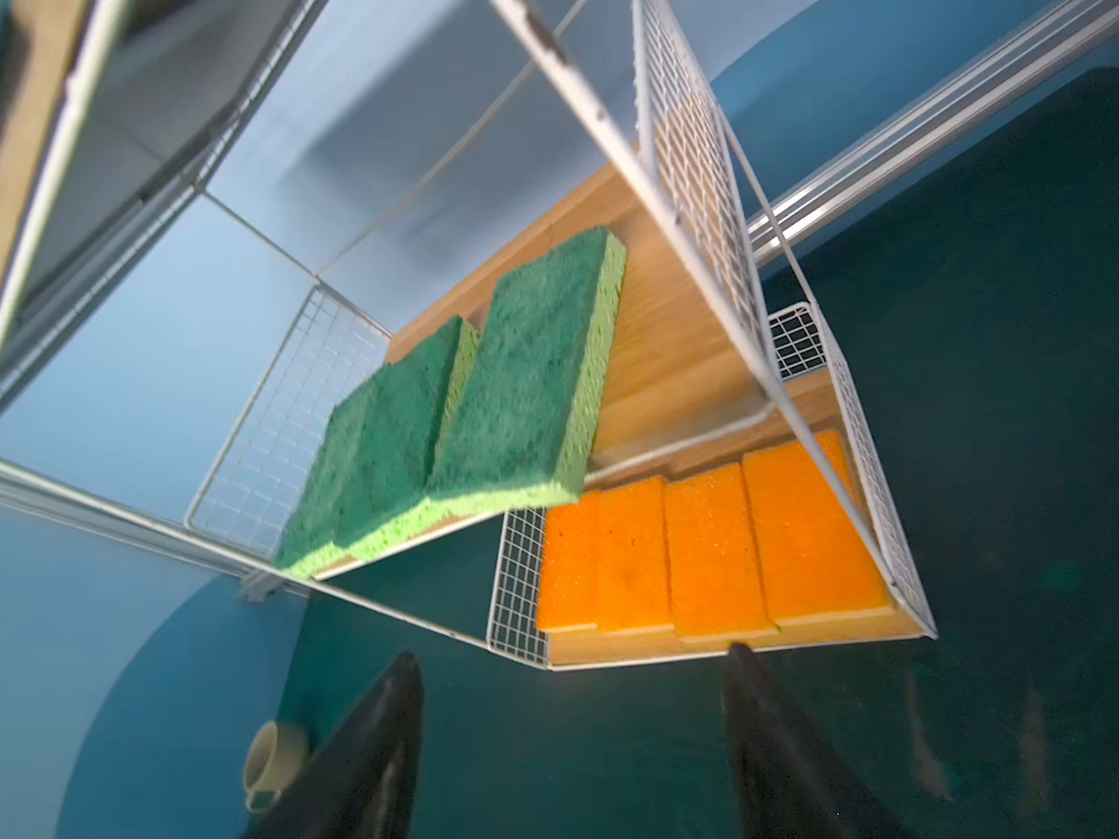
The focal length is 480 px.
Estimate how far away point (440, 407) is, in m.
0.25
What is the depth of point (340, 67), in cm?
36.0
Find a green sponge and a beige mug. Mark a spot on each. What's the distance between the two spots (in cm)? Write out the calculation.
Green sponge: at (517, 451), depth ≈ 18.4 cm
Beige mug: at (277, 753), depth ≈ 59.3 cm
Difference in the image plane ≈ 50.2 cm
Depth difference = 59.3 - 18.4 = 40.9 cm
Straight-line distance = √(difference in the image plane² + depth difference²) = √(50.2² + 40.9²) = 64.8 cm
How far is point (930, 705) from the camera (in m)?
0.27
